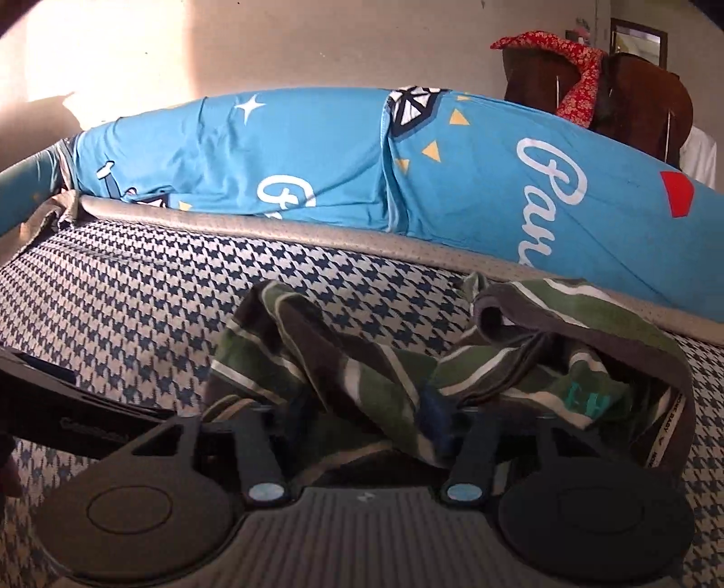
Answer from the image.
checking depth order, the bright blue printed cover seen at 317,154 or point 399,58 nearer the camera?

Going with the bright blue printed cover seen at 317,154.

